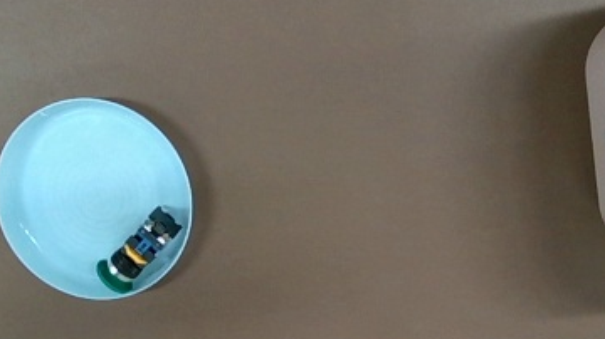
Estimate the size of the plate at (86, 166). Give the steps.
Actual size ≈ 18.6 cm
Opposite edges: (20, 125), (167, 273)
Apparent size = sqrt((167 - 20)^2 + (273 - 125)^2) = 209 px
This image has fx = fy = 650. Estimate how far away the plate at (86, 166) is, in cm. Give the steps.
Distance from the camera = focal length * actual size / apparent size = 650 * 18.6 / 209 = 57.8 cm
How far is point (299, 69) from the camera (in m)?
0.55
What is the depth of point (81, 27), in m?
0.57
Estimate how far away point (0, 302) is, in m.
0.63
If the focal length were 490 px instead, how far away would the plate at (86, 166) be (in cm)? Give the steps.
Distance from the camera = focal length * actual size / apparent size = 490 * 18.6 / 209 = 43.6 cm
